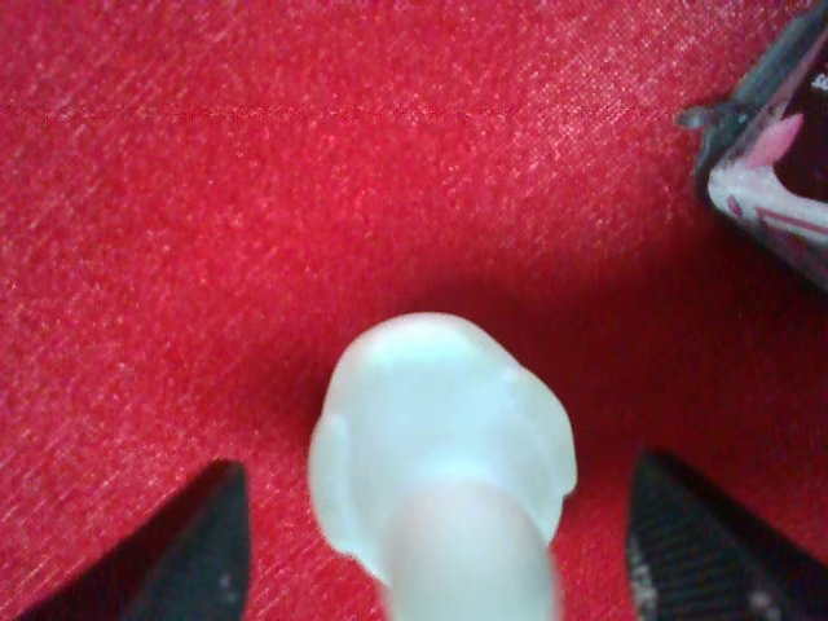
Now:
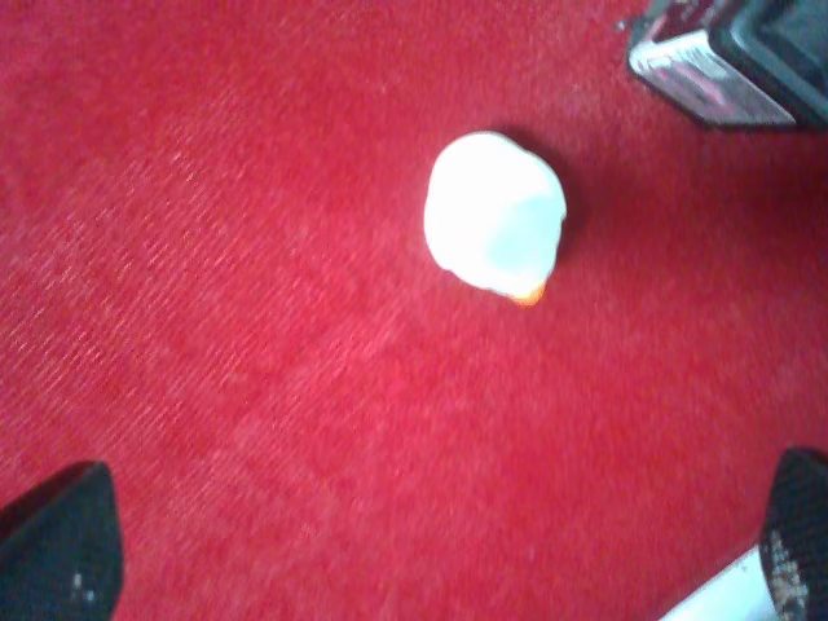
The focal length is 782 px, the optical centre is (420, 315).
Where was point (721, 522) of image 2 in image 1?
out of view
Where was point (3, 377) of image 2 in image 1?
out of view
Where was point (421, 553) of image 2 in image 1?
out of view
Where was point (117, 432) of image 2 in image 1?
out of view
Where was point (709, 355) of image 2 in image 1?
out of view
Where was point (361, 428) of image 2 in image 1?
out of view
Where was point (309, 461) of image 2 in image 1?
out of view
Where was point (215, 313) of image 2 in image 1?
out of view
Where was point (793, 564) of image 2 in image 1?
on the gripper
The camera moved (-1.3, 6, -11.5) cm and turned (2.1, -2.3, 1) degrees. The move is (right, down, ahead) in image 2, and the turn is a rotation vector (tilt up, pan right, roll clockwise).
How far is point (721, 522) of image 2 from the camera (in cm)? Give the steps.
Match in image 1: out of view, so can't triangulate
Depth by eye ~ 29.1 cm
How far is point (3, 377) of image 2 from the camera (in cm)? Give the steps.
Match in image 1: out of view, so can't triangulate
Depth by eye ~ 27.0 cm
